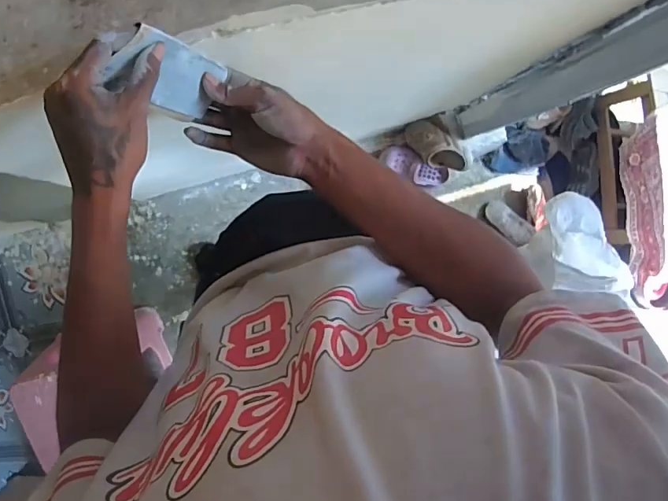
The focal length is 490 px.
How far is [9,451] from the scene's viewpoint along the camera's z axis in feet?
4.69

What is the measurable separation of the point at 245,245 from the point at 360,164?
152mm

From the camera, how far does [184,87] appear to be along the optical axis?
413 mm

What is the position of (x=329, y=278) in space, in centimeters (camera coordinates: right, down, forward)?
(-0.4, 2.3, 40.4)

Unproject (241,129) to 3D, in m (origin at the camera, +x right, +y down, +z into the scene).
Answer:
(-0.089, -0.119, 0.460)

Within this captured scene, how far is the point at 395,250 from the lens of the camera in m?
0.45

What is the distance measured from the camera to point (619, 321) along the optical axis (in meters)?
0.33

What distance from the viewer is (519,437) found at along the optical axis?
0.20 m

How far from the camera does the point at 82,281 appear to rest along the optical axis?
0.34 metres

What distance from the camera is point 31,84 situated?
351 millimetres

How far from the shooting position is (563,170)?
159.8 cm

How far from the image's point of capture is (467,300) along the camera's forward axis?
0.44m

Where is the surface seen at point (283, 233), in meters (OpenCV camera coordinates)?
(-0.052, -0.017, 0.498)
